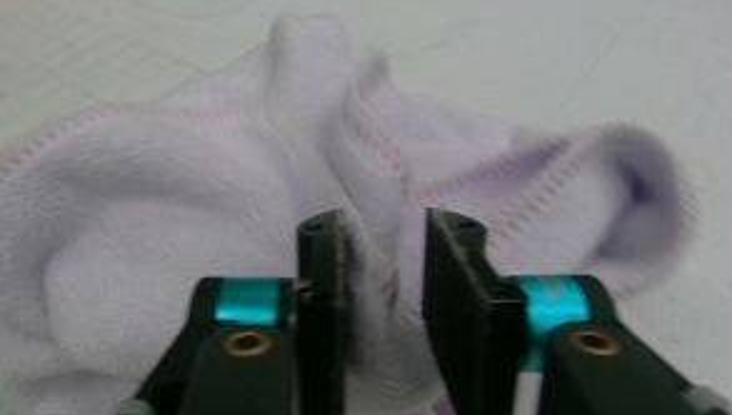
Compute the depth of the spot at column 468, row 246 in camera coordinates. [mm]
~92mm

How far does the camera sit from the spot at column 700, row 1, in mm?
~306mm

Does the camera see the spot at column 346, row 23 from a shorter distance than the spot at column 563, row 413? Yes or no?
no

I wonder if the spot at column 213, row 293 is further away from the camera than the spot at column 166, row 191. Yes or no?
no

How far from the camera would you say the spot at column 510, row 386 is, in mm?
~78mm

